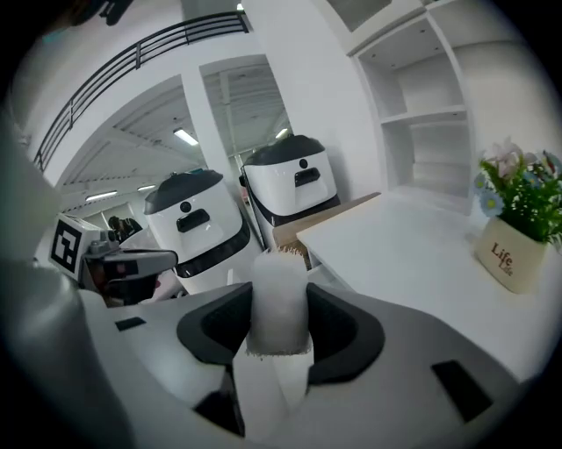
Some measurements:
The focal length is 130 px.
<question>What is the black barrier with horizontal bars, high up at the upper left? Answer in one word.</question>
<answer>Railing</answer>
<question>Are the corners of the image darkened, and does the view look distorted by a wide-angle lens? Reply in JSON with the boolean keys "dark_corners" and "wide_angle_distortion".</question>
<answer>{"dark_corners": true, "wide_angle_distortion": true}</answer>
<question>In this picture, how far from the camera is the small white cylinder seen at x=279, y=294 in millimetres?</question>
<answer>Approximately 91 mm</answer>
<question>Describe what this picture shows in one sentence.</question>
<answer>A wide-angle view from a gripper shows its dark jaws around a fuzzy-looking white cylinder, with a white tabletop, a pot of flowers, empty white shelves and two white machines with dark tops in a bright indoor space.</answer>
